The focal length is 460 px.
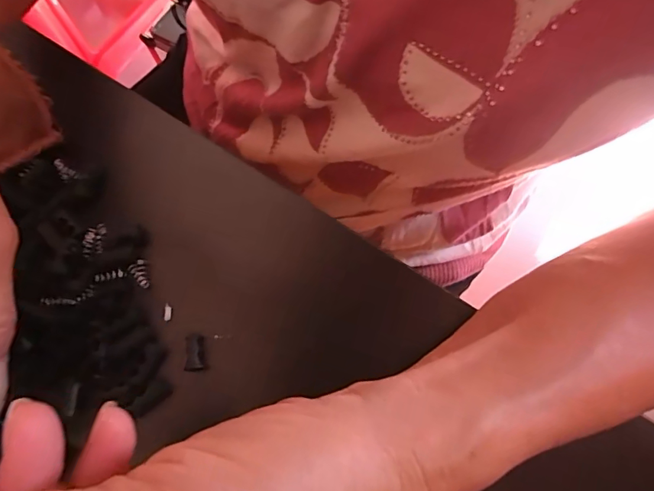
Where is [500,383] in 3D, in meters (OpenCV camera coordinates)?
(0.055, 0.044, 0.146)

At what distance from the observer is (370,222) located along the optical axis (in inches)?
12.80

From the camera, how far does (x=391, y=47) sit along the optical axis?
19.2 centimetres

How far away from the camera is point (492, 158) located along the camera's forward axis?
215 millimetres

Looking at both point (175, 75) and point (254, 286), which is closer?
point (254, 286)

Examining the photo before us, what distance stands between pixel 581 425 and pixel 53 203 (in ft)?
0.816

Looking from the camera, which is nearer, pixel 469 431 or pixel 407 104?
pixel 469 431

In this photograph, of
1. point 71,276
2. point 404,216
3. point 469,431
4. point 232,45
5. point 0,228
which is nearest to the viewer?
point 469,431

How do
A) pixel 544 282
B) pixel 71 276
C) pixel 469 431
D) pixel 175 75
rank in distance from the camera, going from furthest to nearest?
pixel 175 75 > pixel 71 276 > pixel 544 282 > pixel 469 431

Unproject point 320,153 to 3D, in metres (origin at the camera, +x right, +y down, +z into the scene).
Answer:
(-0.004, -0.054, 0.270)

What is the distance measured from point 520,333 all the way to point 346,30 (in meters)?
0.143

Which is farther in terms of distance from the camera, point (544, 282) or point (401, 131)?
point (401, 131)

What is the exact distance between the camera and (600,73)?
166 mm

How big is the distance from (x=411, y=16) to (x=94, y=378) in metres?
0.204

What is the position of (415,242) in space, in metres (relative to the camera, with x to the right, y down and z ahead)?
(0.066, -0.002, 0.343)

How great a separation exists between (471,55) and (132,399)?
20.0 centimetres

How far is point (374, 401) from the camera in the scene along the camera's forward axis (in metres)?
0.130

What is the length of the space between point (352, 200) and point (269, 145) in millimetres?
68

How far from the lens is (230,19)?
246 millimetres

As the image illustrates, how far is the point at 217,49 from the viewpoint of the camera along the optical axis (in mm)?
337

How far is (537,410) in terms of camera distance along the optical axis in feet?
0.466

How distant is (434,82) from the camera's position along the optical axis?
193 millimetres
